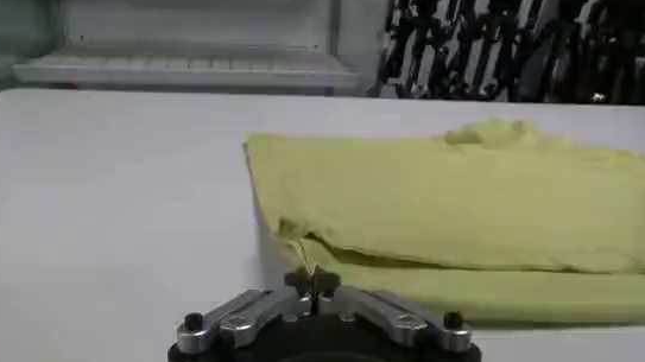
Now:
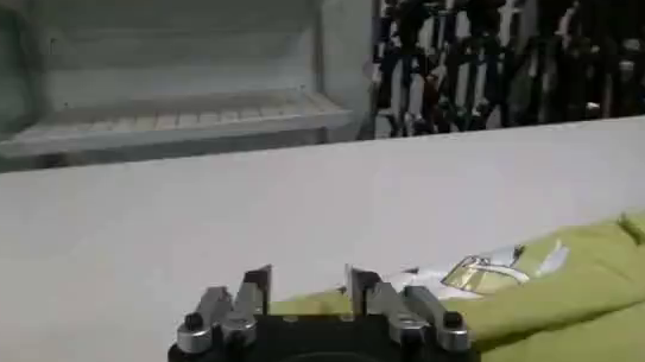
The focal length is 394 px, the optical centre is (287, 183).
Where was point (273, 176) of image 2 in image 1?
[274, 116]
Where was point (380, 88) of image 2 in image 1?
[390, 57]
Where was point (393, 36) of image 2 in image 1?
[411, 4]
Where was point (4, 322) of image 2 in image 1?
[32, 197]
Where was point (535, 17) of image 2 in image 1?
[556, 1]
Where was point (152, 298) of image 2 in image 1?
[157, 194]
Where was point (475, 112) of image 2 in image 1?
[482, 91]
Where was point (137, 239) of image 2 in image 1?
[146, 151]
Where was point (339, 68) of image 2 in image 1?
[353, 30]
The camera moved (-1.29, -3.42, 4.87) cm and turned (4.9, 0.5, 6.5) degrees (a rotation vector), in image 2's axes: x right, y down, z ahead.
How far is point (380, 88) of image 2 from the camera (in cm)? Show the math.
Match in image 1: (390, 57)
Lens distortion: small
Corrected for the turn = (390, 57) rotated by (-4.9, -0.5, -6.5) degrees = (371, 83)
Disparity in x = 371 - 380 = -9 px, too small to triangulate
Depth ≈ 133.0 cm
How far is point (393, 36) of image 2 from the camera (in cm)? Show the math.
Match in image 1: (411, 4)
Lens distortion: small
Corrected for the turn = (411, 4) rotated by (-4.9, -0.5, -6.5) degrees = (385, 32)
Disparity in x = 385 - 393 = -8 px, too small to triangulate
Depth ≈ 125.2 cm
